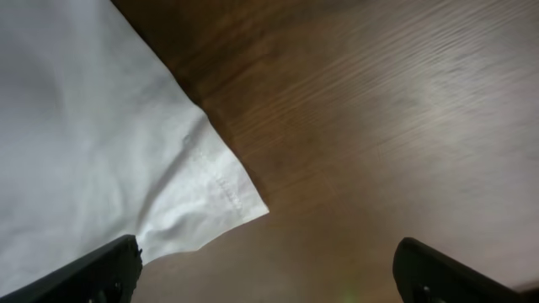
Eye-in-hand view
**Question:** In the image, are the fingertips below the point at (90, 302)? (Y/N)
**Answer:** N

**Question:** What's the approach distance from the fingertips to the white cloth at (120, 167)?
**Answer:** 7.0 centimetres

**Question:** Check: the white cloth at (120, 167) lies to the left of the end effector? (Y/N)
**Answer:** Y

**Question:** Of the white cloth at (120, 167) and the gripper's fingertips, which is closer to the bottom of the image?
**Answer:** the gripper's fingertips

